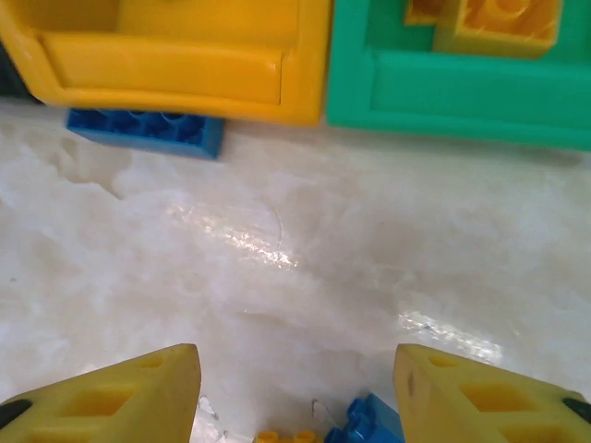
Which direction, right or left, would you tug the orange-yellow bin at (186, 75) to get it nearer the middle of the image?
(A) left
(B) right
B
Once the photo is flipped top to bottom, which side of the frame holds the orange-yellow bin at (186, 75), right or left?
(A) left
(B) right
A
